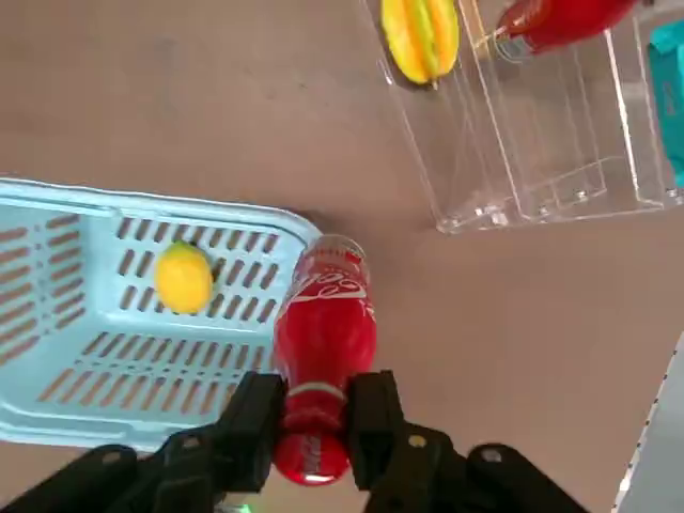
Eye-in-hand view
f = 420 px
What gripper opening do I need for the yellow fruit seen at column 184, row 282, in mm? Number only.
60
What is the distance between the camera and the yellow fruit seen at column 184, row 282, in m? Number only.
0.459
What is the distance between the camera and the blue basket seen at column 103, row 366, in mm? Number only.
449
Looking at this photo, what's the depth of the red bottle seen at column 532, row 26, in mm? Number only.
315
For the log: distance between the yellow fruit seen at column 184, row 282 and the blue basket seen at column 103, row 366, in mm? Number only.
126
